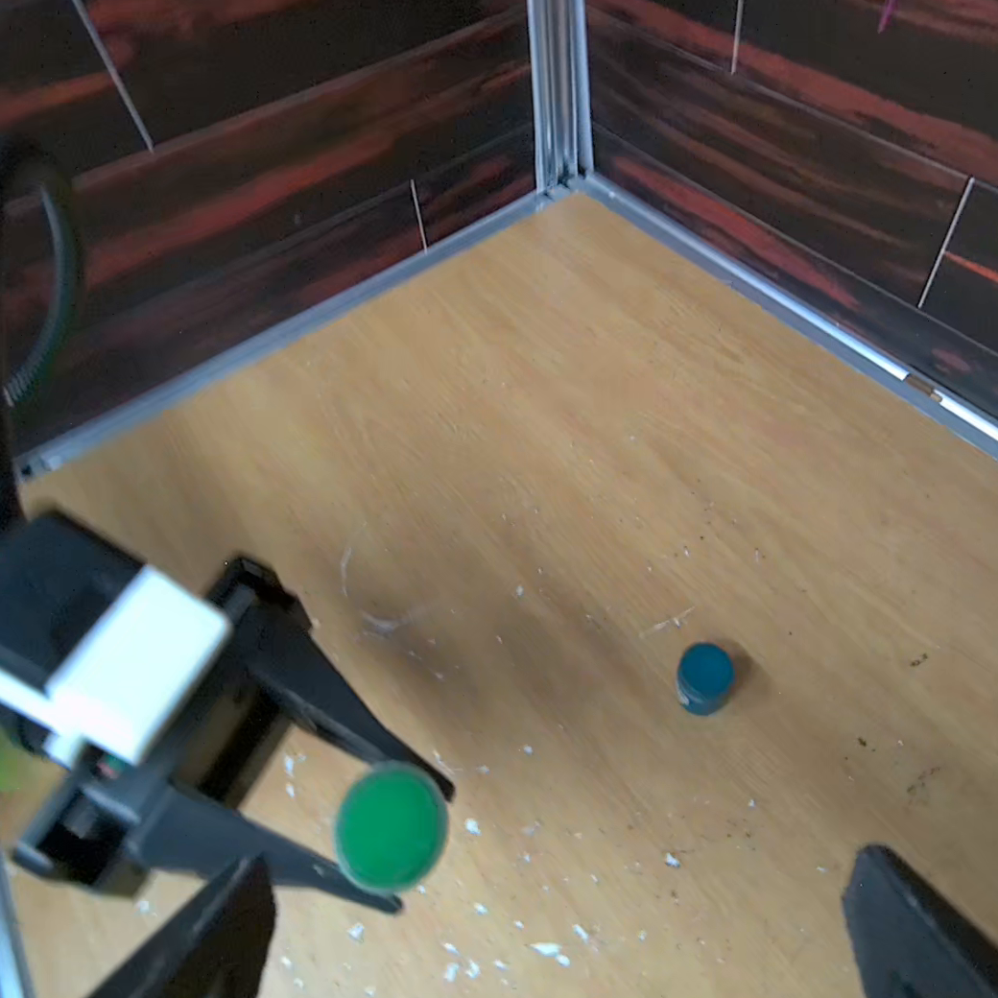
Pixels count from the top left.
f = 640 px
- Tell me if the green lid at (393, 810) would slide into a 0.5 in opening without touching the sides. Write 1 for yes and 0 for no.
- 0
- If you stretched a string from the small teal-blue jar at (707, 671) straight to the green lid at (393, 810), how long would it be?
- 9.8 in
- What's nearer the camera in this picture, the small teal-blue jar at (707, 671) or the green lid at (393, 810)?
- the green lid
